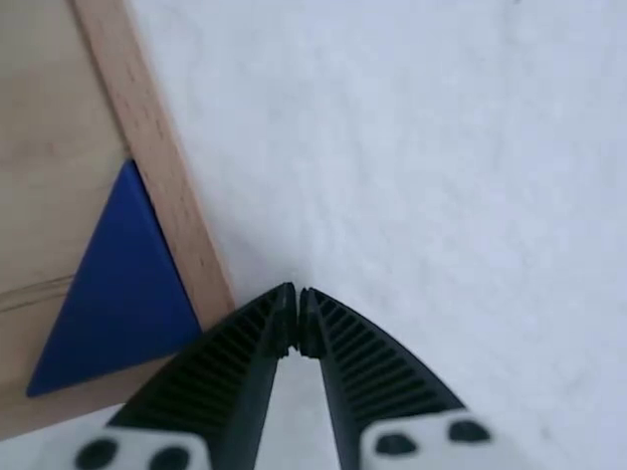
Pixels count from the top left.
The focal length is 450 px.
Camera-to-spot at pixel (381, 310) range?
0.127 m

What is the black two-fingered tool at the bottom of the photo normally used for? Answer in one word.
Gripping

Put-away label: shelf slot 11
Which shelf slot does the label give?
The label gives shelf slot 11.

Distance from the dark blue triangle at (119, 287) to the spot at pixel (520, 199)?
0.107 m

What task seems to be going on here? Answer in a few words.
Handling a flat shape piece

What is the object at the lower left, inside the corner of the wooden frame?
It is a dark blue triangle.

